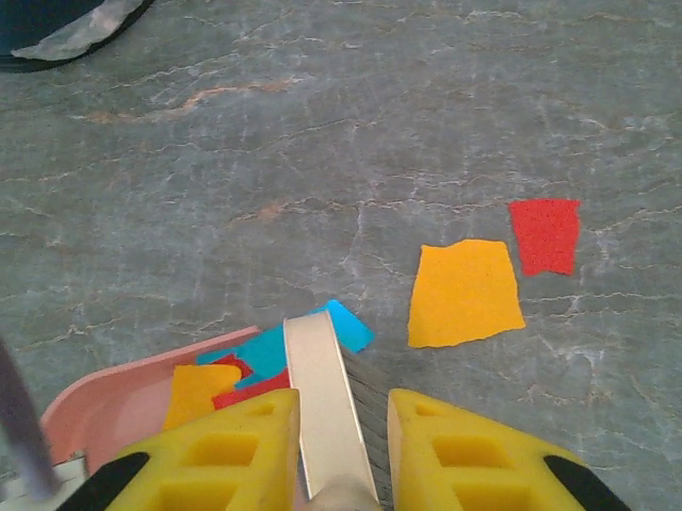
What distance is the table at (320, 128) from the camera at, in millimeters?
292 millimeters
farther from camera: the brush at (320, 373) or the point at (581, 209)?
The point at (581, 209)
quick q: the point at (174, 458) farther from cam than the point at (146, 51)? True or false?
False
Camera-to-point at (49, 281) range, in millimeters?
285 millimeters
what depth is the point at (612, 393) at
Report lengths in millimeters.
225 millimeters
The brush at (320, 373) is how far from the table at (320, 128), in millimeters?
186 millimeters
